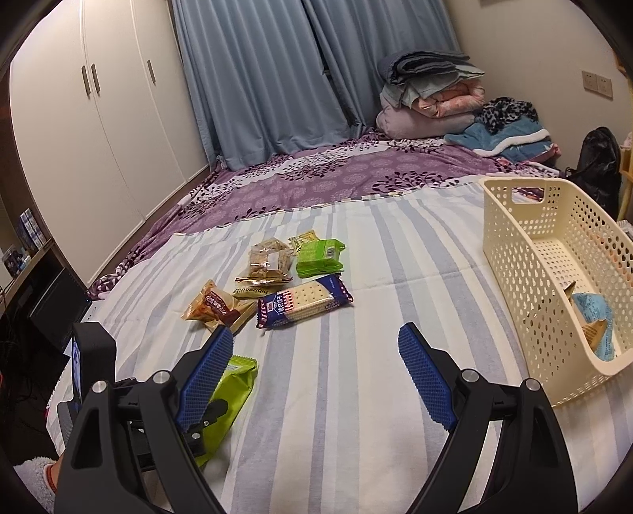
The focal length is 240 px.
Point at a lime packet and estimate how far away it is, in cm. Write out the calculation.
Position in the image: (317, 257)
Edges: (297, 261), (339, 255)
Apparent size = √((339 - 297)² + (261 - 255)²) = 42 px
Physical size ≈ 6.4 cm
Distance = focal length × physical size / apparent size = 240 × 6.4 / 42 = 36.6 cm
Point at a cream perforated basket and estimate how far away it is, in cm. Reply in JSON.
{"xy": [519, 248], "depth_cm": 17.6}
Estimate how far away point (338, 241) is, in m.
0.395
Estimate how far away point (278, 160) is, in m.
1.405
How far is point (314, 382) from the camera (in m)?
0.229
